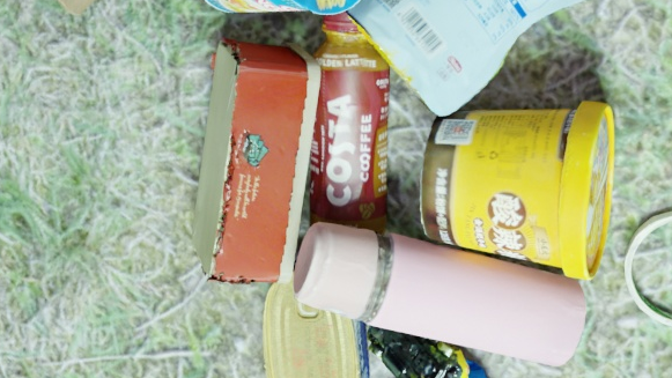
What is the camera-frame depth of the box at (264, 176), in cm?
76.9
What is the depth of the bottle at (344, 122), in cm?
77.0
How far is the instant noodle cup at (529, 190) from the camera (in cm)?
72.5
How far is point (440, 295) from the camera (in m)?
0.72
